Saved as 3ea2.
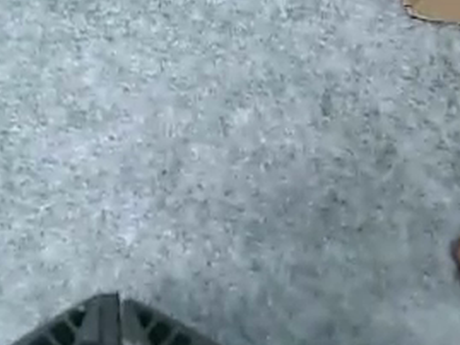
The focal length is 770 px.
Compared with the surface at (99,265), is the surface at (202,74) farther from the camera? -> yes
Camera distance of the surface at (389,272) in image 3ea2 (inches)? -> 7.3in
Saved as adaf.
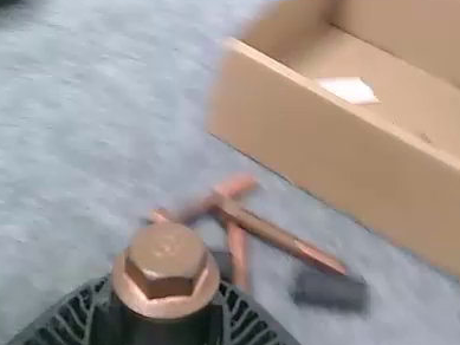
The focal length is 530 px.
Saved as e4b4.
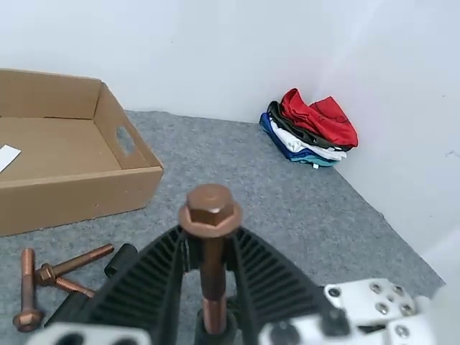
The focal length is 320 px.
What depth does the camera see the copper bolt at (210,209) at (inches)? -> 4.2in
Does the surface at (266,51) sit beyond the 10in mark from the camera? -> yes
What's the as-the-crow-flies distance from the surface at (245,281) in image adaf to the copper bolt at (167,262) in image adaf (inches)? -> 6.6in
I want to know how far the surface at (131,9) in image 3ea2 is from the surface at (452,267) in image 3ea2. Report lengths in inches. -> 4.1in
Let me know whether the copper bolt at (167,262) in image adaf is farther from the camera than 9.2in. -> no
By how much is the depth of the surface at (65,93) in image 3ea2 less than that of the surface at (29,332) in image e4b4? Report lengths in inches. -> 2.7in
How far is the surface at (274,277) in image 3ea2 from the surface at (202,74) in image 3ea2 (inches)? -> 2.2in
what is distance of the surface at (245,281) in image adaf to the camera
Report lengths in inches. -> 10.5in
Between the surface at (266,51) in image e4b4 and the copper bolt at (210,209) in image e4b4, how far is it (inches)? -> 23.0in
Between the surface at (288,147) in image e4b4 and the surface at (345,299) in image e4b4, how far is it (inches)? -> 21.5in
